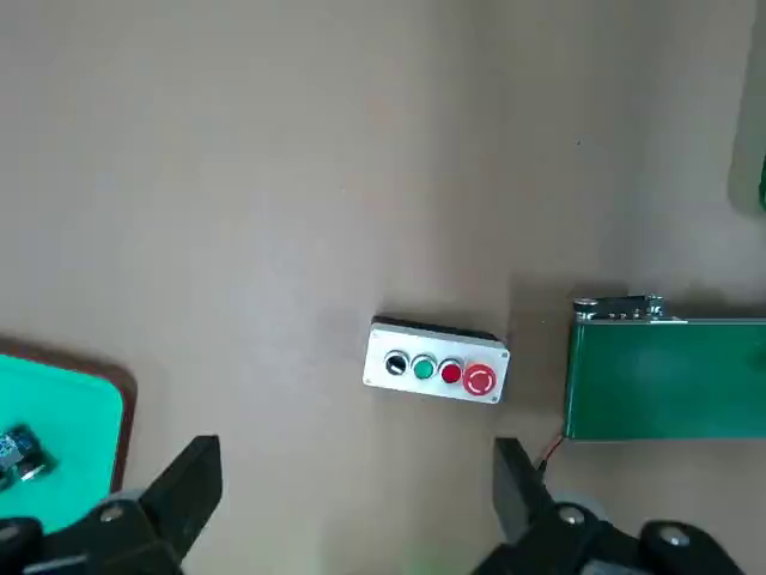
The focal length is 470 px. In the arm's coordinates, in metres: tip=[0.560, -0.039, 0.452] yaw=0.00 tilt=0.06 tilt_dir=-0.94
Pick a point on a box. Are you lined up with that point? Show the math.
Box: pixel (436, 365)
Going straight down, the gripper lands at: (372, 272)
Error right in the picture ≈ 0.075 m
Error up in the picture ≈ -0.104 m
Picture right, in the arm's axes = (cos(yaw), sin(yaw)) = (cos(0.00), sin(0.00)) = (1.000, 0.000)
Picture up, in the arm's axes = (-sin(yaw), cos(yaw)) = (0.000, 1.000)
Move = error right * picture right + error up * picture up = 0.075 * (1.000, 0.000) + (-0.104) * (0.000, 1.000) = (0.075, -0.104) m
Target = tip + move = (0.560, -0.039) + (0.075, -0.104) = (0.635, -0.143) m
Distance to move = sqrt(0.075^2 + (-0.104)^2) = 0.128 m
Lined up (within 0.02 m)? 0.128 >= 0.02, so no
